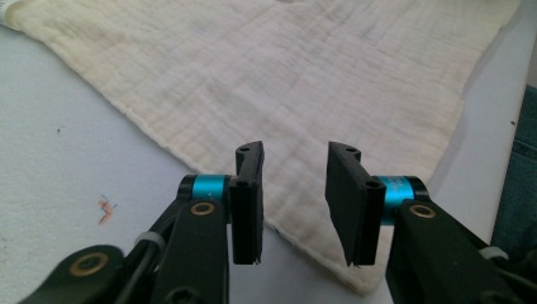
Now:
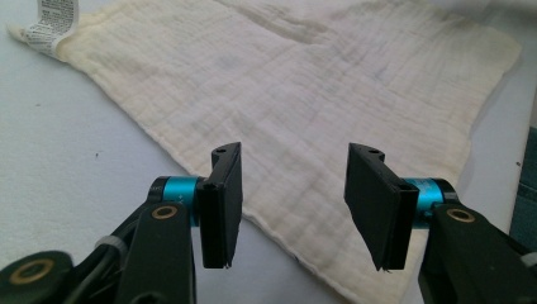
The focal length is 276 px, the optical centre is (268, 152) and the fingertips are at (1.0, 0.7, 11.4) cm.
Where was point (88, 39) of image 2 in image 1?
[43, 4]
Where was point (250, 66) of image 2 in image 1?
[226, 29]
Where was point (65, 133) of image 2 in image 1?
[22, 108]
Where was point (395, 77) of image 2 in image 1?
[384, 36]
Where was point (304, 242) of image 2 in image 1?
[284, 213]
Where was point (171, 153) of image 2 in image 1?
[140, 126]
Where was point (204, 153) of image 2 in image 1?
[176, 124]
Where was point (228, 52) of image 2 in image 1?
[202, 15]
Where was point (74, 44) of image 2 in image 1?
[27, 10]
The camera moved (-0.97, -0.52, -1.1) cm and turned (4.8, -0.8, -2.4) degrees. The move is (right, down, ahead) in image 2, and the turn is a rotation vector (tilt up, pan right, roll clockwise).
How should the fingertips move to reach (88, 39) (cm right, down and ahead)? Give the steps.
In image 1: (43, 4)
Lens distortion: small
With the camera's turn undone = (43, 4) rotated by (-4.8, 0.8, 2.4) degrees = (64, 25)
Parallax in x = 64 - 88 = -24 px
Pixels from centre = 64 - 268 = -204 px
Depth = (focal length × move right - pixels from centre × move ahead) / parallax = (276 × (-0.97) - (-204) × (-1.1)) / (-24) = (-267.72 - 224.4) / (-24) = -492.12 / (-24) = 20.5 cm
Right of the camera ≈ -13.6 cm
Down from the camera ≈ -8.5 cm
Offset = (right, down, depth) - fingertips = (-13.6, -8.5, 20.5) - (1.0, 0.7, 11.4) = (-14.6, -9.2, 9.1) cm
Would the fingertips close on that exact spot? no
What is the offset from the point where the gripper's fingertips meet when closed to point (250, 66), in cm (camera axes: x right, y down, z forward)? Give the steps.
In image 1: (226, 29)
Lens distortion: small
With the camera's turn undone = (226, 29) rotated by (-4.8, 0.8, 2.4) degrees = (236, 54)
Parallax in x = 236 - 250 = -14 px
Pixels from centre = 236 - 268 = -32 px
Depth = (focal length × move right - pixels from centre × move ahead) / parallax = (276 × (-0.97) - (-32) × (-1.1)) / (-14) = (-267.72 - 35.2) / (-14) = -302.92 / (-14) = 21.6 cm
Right of the camera = (x - centre x) × depth / focal length = (250 - 268) × 21.6 / 276 = -1.4 cm
Down from the camera = (y - centre y) × depth / focal length = (66 - 152) × 21.6 / 276 = -6.7 cm
Offset = (right, down, depth) - fingertips = (-1.4, -6.7, 21.6) - (1.0, 0.7, 11.4) = (-2.4, -7.4, 10.2) cm
Would the fingertips close on that exact spot? no
